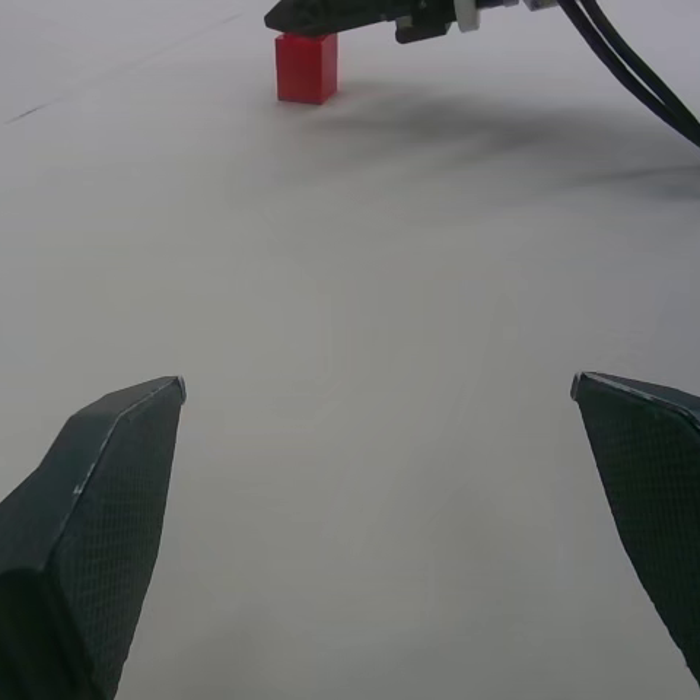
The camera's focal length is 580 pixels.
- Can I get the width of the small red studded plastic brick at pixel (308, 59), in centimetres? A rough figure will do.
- Around 3 cm across.
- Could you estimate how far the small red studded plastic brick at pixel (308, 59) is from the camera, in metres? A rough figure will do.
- Approximately 0.33 m.
